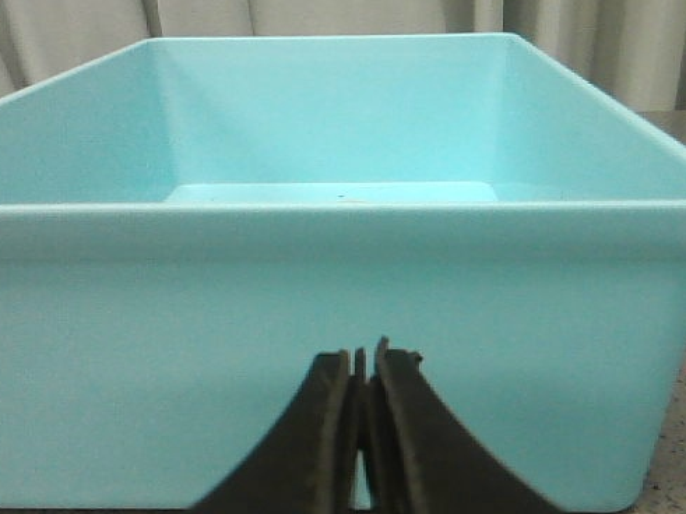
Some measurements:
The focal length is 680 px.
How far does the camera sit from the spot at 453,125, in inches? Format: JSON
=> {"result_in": 17.9}
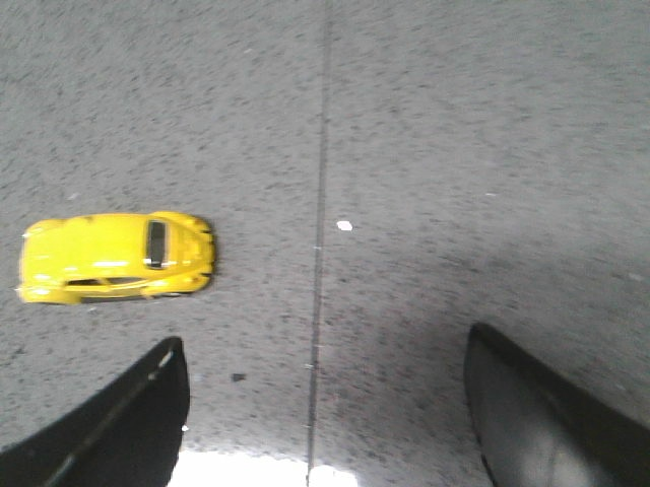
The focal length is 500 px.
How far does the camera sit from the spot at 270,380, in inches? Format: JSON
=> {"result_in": 10.4}
